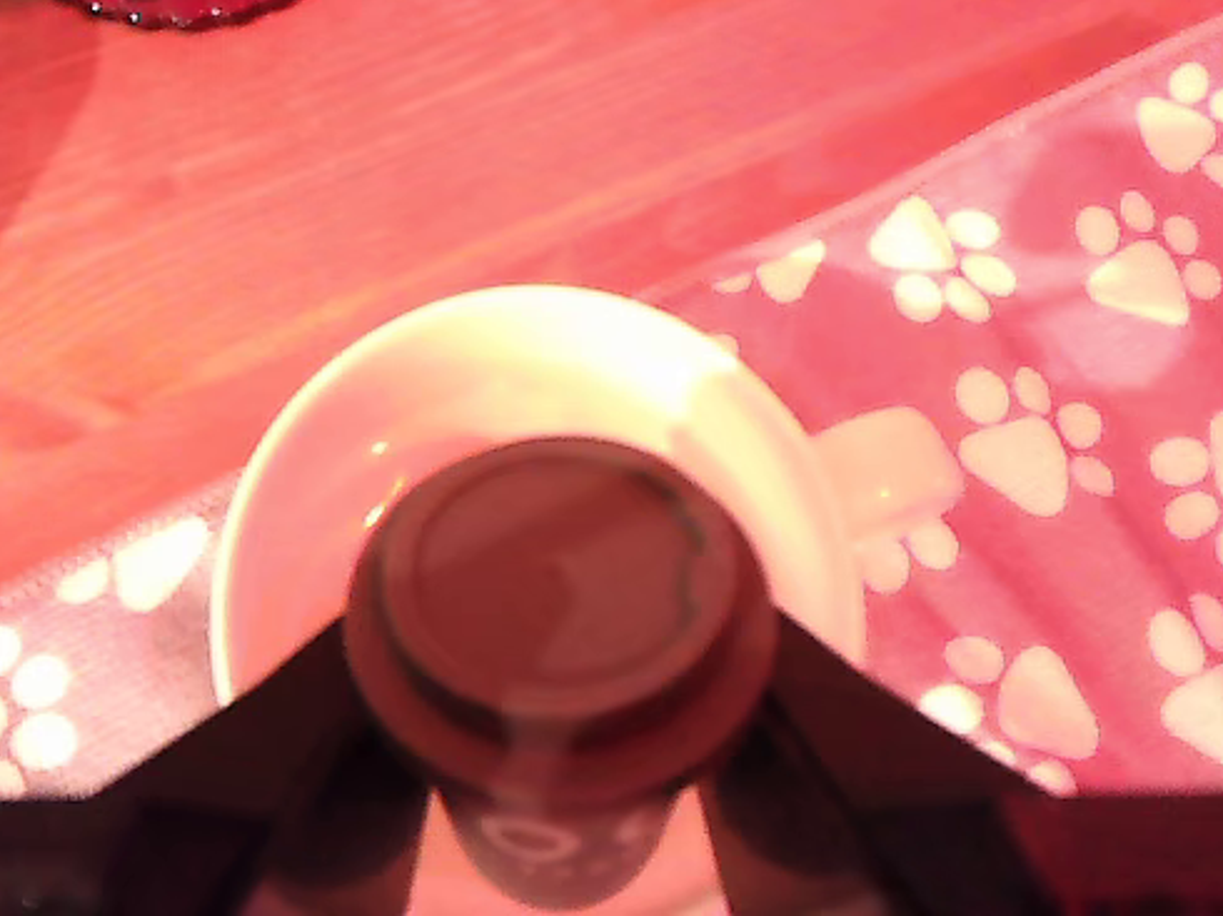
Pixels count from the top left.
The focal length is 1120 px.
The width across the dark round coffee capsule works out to 1.2 inches.
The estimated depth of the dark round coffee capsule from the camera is 3.4 inches.
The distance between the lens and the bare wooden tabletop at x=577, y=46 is 10.8 inches.
